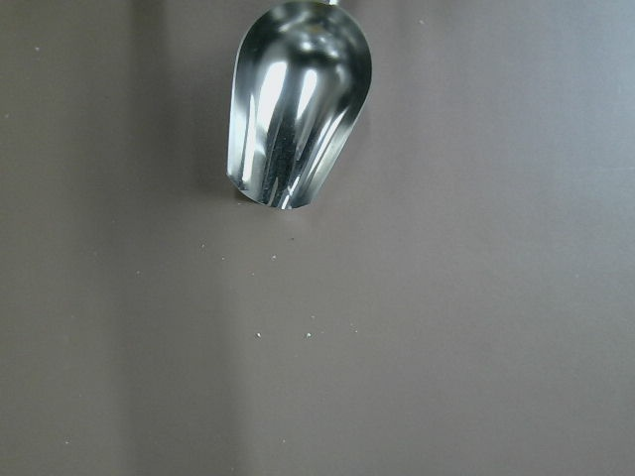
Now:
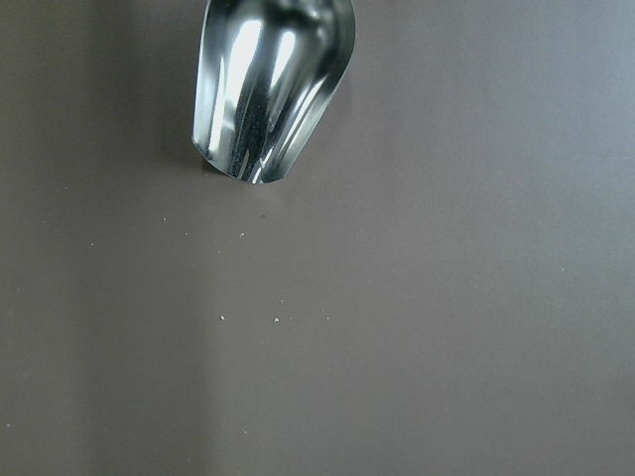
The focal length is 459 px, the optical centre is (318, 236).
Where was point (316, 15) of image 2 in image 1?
[334, 54]
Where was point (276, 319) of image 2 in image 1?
[308, 334]
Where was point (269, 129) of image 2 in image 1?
[296, 158]
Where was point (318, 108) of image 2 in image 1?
[341, 138]
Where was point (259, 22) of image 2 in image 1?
[284, 63]
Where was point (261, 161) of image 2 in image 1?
[289, 188]
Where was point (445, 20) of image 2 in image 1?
[453, 50]
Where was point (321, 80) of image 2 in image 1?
[343, 112]
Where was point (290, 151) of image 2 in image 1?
[315, 178]
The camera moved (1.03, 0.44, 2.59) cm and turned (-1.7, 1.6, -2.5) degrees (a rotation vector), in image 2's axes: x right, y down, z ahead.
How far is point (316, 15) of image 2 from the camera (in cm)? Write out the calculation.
Match in image 1: (334, 54)
Lens distortion: small
With the camera's turn undone = (334, 54) rotated by (1.7, -1.6, 2.5) degrees = (330, 39)
Parallax in y = 39 − 15 = 24 px
Pixels from centre = 39 − 236 = -197 px
Depth = (focal length × move down − pixels from centre × move ahead) / parallax = (459 × 0.44 − (-197) × 2.59) / 24 = (201.96 − (-510.23)) / 24 = 712.19 / 24 = 29.7 cm
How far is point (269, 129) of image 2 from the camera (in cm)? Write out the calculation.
Match in image 1: (296, 158)
Lens distortion: small
With the camera's turn undone = (296, 158) rotated by (1.7, -1.6, 2.5) degrees = (287, 143)
Parallax in x = 287 − 269 = 18 px
Pixels from centre = 287 − 318 = -31 px
Depth = (focal length × move right − pixels from centre × move ahead) / parallax = (459 × 1.03 − (-31) × 2.59) / 18 = (472.77 − (-80.29)) / 18 = 553.06 / 18 = 30.7 cm
